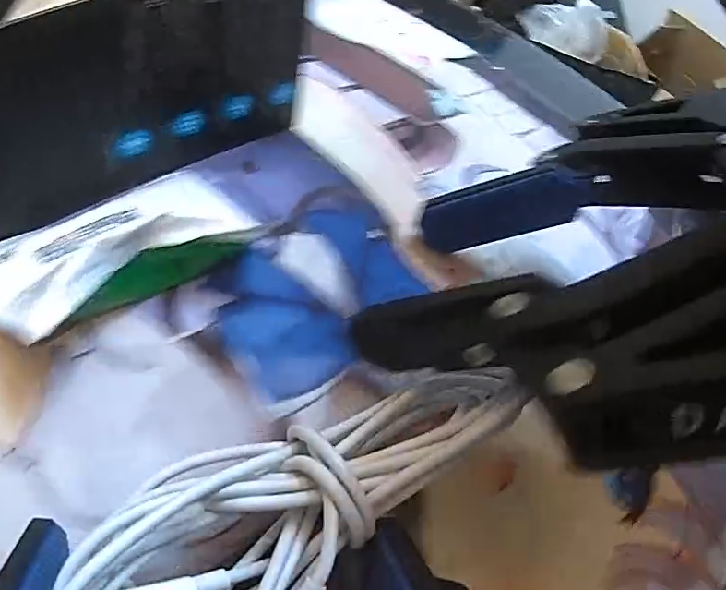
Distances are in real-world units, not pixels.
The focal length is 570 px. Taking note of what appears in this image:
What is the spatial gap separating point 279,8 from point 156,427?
143 mm

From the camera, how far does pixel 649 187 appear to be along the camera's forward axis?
0.495 feet

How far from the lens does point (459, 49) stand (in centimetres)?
32.5

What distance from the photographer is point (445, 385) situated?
0.142 metres

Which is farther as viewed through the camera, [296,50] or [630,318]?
[296,50]

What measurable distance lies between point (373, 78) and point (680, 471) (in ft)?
0.712

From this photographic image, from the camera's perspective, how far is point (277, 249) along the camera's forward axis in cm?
17.7

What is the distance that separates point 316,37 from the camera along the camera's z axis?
11.51 inches

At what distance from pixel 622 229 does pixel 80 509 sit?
23.6cm

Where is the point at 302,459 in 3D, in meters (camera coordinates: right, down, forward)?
(-0.012, 0.033, 0.110)

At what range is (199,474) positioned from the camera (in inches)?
4.85

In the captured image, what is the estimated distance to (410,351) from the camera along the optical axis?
0.444 feet

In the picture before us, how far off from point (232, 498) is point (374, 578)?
3.4cm

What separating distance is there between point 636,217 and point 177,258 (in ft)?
0.686

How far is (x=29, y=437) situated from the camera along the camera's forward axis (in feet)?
0.388

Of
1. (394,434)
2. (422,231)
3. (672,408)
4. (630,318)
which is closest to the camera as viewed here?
(672,408)

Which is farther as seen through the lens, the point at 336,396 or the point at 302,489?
the point at 336,396

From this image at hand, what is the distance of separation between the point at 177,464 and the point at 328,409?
43 mm

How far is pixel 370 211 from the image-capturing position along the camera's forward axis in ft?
0.654

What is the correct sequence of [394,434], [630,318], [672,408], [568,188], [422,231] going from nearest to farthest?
[672,408]
[630,318]
[394,434]
[568,188]
[422,231]

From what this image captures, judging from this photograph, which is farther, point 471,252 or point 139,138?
point 471,252

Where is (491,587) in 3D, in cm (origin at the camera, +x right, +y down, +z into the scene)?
(3.5, 6.9, 12.4)

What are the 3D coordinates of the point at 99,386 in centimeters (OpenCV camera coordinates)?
(-6.7, 2.3, 13.2)
